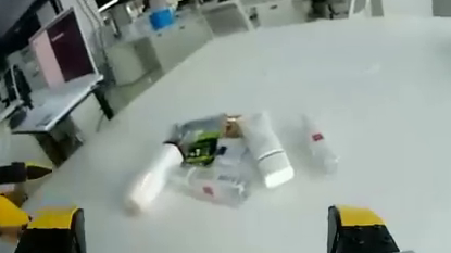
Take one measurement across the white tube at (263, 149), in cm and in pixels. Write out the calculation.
Physical size ≈ 4.7 cm
Edges: (251, 155), (281, 142)
Apparent size = √((281 - 251)² + (155 - 142)²) = 33 px
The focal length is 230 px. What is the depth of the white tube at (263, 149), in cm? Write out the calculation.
Depth = focal length · physical size / apparent size = 230 · 4.7 / 33 = 32.8 cm
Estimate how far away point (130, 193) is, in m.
0.312
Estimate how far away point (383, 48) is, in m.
0.498
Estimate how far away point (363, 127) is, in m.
0.303
